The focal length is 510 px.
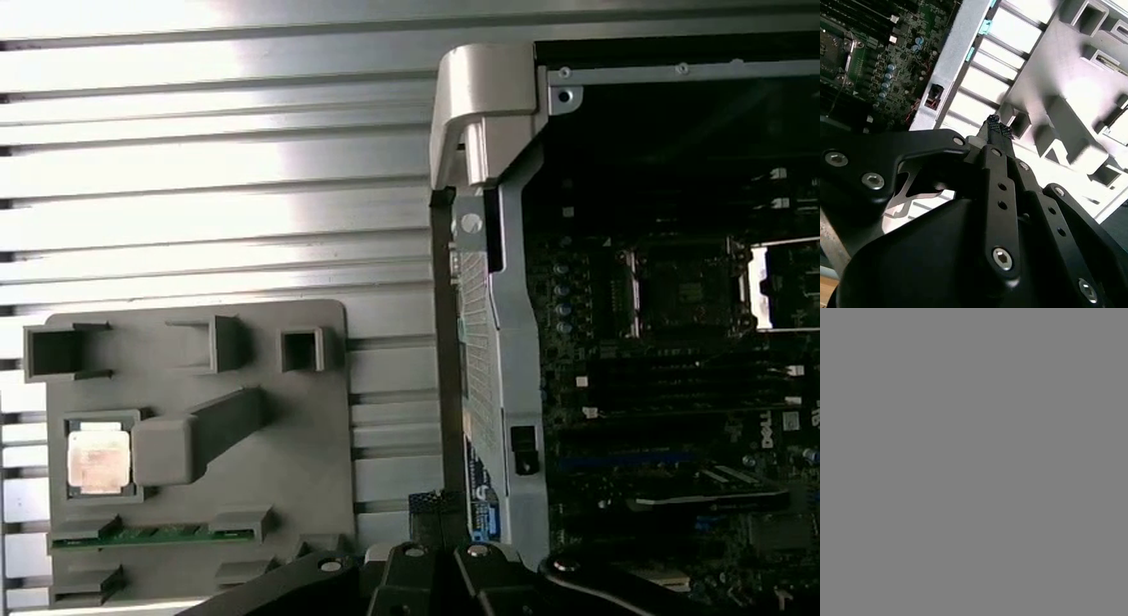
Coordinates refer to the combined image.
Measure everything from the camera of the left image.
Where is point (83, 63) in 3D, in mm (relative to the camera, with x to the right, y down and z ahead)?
(-245, -189, 380)

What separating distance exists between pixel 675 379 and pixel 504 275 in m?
0.206

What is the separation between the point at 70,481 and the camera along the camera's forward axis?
0.349m

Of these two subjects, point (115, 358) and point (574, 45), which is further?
point (115, 358)

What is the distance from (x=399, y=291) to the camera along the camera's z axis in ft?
1.237

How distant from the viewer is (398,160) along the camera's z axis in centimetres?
38.0

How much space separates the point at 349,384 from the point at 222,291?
0.381ft

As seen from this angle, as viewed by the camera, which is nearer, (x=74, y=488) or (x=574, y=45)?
(x=574, y=45)

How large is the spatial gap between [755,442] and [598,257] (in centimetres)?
17.1

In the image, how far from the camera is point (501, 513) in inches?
8.53

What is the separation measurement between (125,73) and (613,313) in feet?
1.314

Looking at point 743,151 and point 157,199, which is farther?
point 157,199

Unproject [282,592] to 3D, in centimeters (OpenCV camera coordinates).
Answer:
(-2.3, 5.0, 9.1)

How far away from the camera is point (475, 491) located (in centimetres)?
35.7

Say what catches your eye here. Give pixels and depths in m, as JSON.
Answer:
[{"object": "open motherboard socket", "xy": [687, 289], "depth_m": 0.356}, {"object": "cpu", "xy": [102, 458], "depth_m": 0.350}, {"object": "green memory stick", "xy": [158, 532], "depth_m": 0.353}]

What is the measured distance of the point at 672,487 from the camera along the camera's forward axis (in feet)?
0.978

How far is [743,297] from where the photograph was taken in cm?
35.2

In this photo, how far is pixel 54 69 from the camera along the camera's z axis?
0.380 m
